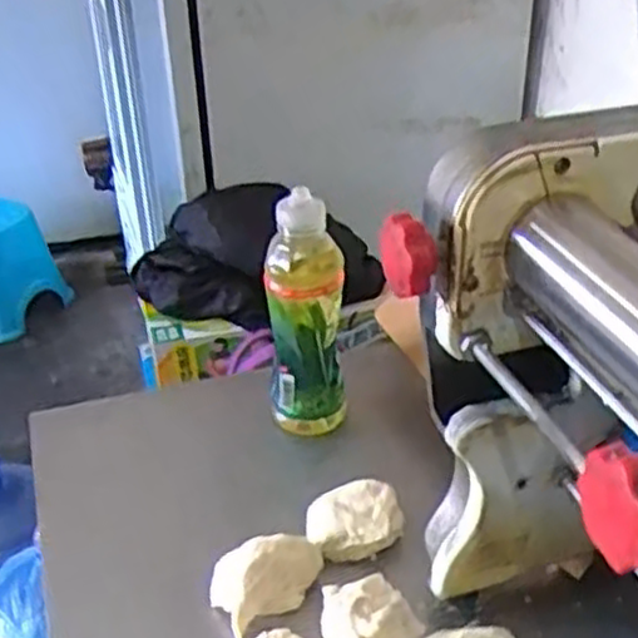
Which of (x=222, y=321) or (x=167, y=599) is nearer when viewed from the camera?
(x=167, y=599)

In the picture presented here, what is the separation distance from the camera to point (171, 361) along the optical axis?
1.234m

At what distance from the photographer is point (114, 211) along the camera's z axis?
99.21 inches

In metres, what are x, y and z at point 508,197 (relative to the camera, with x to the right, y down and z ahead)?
(0.101, -0.064, 0.483)

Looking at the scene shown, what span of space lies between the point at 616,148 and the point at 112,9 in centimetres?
237.9

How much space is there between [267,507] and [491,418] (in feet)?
1.211

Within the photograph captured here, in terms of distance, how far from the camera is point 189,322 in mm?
1235

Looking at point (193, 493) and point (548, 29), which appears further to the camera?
point (548, 29)

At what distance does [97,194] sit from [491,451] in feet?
6.848

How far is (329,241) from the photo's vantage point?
77.5cm

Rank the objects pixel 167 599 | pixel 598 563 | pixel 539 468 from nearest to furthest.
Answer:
1. pixel 539 468
2. pixel 598 563
3. pixel 167 599

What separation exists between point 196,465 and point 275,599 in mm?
238

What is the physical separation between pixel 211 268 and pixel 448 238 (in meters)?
0.759

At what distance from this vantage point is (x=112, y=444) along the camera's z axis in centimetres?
87.0

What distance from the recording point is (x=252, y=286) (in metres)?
1.211

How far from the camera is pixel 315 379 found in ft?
2.753

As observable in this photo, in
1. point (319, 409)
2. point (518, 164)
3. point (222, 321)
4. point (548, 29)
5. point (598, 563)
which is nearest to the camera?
point (518, 164)

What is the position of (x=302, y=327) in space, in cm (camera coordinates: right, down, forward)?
(-1.4, 0.8, 81.7)

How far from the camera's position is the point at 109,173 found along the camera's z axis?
7.860 ft

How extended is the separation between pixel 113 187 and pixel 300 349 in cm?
169.7

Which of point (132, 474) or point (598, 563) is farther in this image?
point (132, 474)

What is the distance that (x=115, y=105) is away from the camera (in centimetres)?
259.2

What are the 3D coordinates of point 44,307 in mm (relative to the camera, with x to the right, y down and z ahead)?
(-695, -26, 2358)
